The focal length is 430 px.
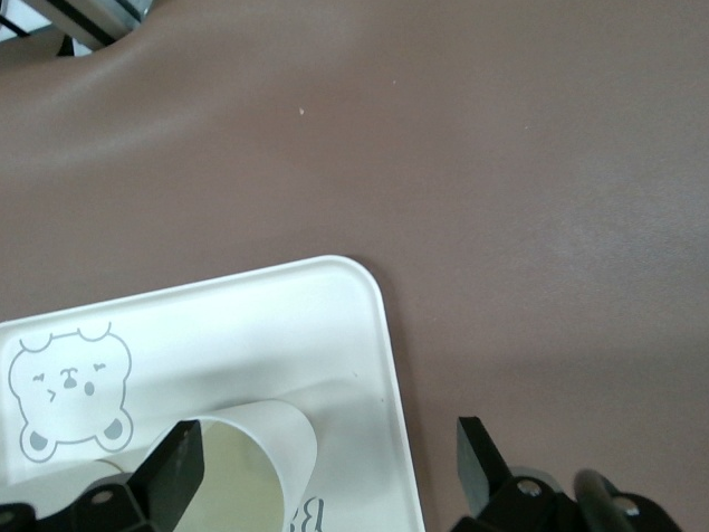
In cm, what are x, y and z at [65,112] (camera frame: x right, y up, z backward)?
(-22.0, 11.7, -32.8)

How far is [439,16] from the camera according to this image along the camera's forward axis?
11.01 inches

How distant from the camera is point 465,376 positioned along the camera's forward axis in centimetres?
25.9

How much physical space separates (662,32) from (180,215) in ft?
1.068

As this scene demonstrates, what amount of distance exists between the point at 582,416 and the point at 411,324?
11.0 cm

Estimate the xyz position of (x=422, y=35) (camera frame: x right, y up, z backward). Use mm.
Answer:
(45, 151, -281)

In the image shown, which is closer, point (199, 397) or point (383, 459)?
point (383, 459)

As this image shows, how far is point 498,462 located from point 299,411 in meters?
0.177

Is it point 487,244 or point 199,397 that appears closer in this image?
point 487,244

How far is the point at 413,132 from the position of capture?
0.908 feet

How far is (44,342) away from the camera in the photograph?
315 millimetres

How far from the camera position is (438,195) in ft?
0.889

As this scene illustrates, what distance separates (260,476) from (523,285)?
0.668ft

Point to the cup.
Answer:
[260,446]

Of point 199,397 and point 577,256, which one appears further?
point 199,397

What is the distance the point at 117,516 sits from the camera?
0.096 m

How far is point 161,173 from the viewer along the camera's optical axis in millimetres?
309

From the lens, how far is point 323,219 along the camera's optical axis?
11.17 inches
